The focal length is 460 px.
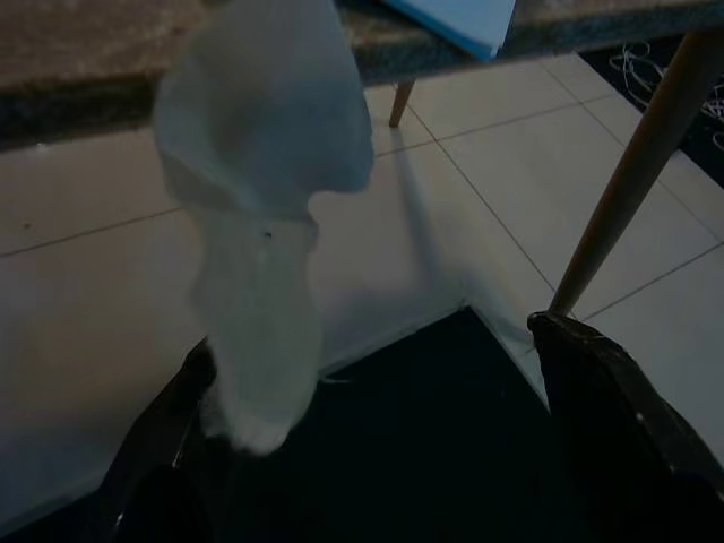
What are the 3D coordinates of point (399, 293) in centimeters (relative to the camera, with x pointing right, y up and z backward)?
(6.0, -4.6, -86.4)

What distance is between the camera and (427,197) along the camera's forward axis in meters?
0.988

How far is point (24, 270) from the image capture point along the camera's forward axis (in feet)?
2.587

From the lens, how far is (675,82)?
442 mm

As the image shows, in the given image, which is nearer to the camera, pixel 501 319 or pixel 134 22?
pixel 134 22

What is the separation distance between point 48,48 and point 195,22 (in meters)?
0.031

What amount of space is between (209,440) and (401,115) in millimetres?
1055

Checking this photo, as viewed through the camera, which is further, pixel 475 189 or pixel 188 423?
pixel 475 189

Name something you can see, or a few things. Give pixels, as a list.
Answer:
- pale plastic scrap (266, 204)

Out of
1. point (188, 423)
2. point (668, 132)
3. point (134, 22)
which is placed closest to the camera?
point (188, 423)

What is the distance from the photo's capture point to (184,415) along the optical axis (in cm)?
7.2

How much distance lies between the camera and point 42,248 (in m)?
0.804

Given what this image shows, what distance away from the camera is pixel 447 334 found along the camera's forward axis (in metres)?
0.841

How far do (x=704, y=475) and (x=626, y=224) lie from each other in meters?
0.590

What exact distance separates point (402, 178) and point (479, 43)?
0.900 m

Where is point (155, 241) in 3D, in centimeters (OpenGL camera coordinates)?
(-39.0, 5.1, -84.5)

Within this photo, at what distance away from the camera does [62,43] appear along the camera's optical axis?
98 mm

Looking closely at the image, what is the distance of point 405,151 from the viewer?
41.02 inches
